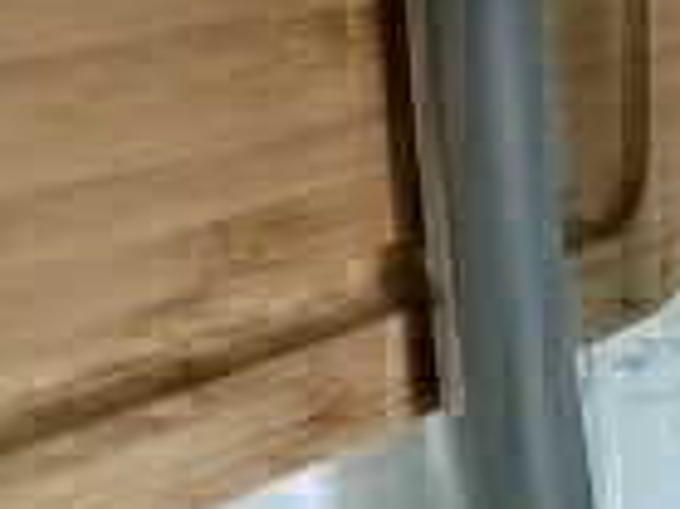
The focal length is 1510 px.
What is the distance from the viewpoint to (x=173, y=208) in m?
0.170

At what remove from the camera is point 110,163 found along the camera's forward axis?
0.165 meters

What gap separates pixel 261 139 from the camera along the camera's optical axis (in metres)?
0.178

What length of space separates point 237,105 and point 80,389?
0.037 metres

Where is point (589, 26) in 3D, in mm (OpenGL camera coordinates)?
(37, 33, -218)

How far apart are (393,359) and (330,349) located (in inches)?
0.43

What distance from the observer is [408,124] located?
193mm

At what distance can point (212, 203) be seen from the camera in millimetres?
174

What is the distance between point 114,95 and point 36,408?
34 mm

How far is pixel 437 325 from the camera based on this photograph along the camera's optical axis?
7.62 inches

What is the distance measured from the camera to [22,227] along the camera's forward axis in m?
0.158

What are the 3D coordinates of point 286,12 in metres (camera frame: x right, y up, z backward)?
(-0.006, 0.029, -0.179)

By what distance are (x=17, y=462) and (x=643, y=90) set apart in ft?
0.367

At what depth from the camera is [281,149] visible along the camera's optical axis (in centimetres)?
18.0

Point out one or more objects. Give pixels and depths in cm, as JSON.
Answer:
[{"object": "handle", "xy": [496, 193], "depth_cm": 18.4}]
